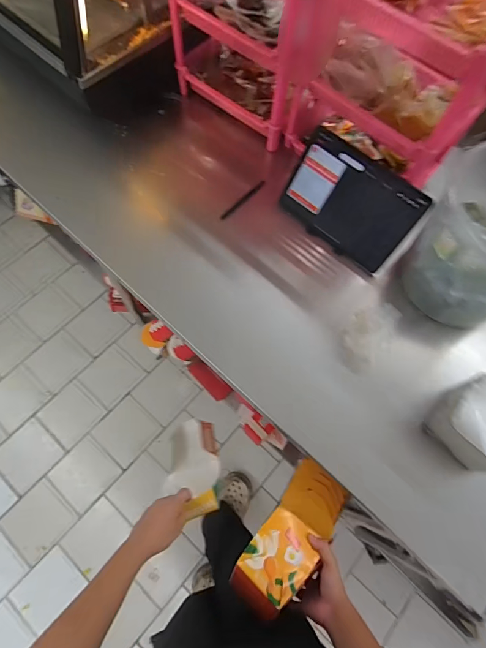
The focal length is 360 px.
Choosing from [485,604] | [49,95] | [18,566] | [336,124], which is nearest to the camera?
[485,604]

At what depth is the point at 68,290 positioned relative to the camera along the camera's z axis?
1574 millimetres

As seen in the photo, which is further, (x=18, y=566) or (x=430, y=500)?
(x=18, y=566)

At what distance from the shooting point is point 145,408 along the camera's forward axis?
1.448 m

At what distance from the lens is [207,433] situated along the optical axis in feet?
2.585

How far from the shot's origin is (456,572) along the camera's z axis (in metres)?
0.548

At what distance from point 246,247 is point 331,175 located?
21.5cm

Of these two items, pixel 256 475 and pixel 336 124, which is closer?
pixel 336 124

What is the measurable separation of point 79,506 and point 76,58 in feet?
4.492

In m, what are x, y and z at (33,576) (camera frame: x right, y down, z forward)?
(-0.723, 0.871, 1.245)

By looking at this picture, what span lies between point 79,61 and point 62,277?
1.077 meters

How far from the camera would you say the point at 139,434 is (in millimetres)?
1419

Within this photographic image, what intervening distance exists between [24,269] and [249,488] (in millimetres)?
1359

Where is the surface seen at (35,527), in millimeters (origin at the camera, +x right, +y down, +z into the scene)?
(-739, 724, 1284)

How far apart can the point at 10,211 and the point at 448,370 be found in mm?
1869

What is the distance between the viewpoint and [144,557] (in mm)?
520

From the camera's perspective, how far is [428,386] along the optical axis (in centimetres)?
76.7

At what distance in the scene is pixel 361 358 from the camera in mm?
638

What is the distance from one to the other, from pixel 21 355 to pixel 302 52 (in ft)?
4.828

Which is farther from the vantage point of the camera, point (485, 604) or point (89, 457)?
point (89, 457)

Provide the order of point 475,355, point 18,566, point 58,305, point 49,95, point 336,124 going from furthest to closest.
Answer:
point 58,305 → point 18,566 → point 49,95 → point 336,124 → point 475,355

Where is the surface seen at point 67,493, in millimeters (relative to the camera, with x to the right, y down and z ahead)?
(-650, 629, 1337)

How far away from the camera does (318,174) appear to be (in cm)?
69.7
